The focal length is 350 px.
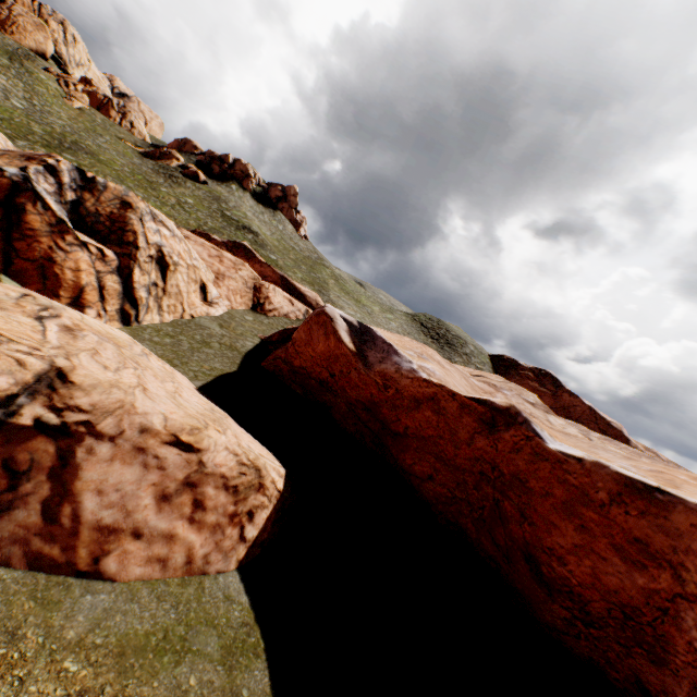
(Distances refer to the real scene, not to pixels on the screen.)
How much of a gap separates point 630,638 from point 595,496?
472cm

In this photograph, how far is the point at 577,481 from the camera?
37.3 ft

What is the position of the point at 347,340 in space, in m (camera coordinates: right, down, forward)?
(-0.03, -0.42, 18.06)

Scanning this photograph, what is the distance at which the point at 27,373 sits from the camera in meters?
8.78

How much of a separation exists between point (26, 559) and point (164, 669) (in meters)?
3.94

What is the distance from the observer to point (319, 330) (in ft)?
61.8

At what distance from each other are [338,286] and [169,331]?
3696cm

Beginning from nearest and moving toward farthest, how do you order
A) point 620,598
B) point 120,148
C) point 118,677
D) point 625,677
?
point 118,677
point 620,598
point 625,677
point 120,148

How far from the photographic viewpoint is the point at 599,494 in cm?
1095

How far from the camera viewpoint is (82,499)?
857cm

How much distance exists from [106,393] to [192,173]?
57817mm

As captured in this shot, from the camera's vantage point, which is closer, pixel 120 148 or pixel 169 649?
pixel 169 649

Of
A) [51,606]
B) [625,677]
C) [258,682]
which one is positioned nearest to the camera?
[51,606]

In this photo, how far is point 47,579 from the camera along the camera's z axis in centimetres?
779

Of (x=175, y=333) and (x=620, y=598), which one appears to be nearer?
(x=620, y=598)

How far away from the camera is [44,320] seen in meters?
10.7

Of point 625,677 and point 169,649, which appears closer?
point 169,649

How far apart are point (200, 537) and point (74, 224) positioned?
56.4ft

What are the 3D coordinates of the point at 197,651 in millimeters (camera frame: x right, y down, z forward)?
(-3442, 6922, 7953)

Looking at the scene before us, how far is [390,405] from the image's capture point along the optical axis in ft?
53.7

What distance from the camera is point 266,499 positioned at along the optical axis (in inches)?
443

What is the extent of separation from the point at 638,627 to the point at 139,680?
1395 cm

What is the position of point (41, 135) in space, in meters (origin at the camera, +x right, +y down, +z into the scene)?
(-33.57, -23.31, 38.16)
